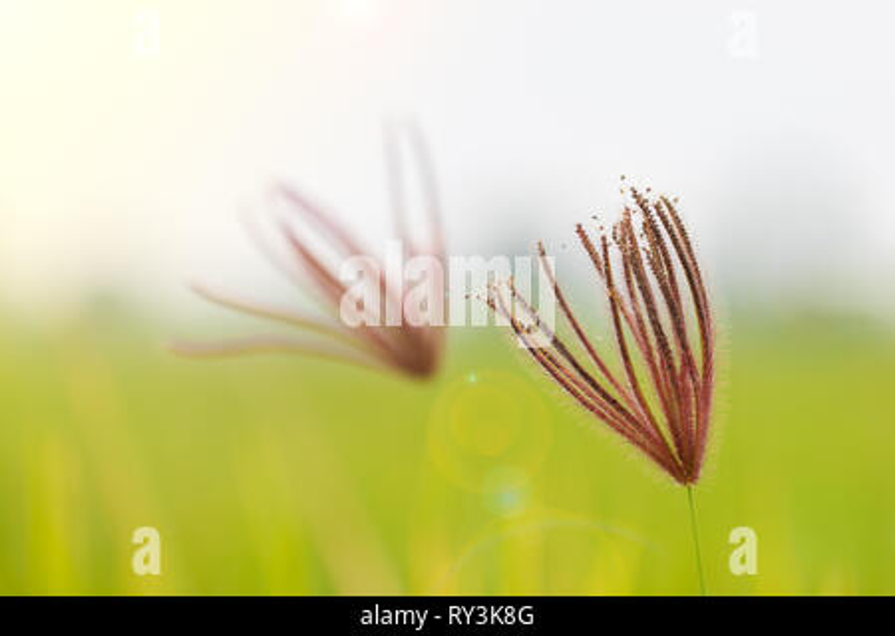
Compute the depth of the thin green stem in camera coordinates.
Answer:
14.3in
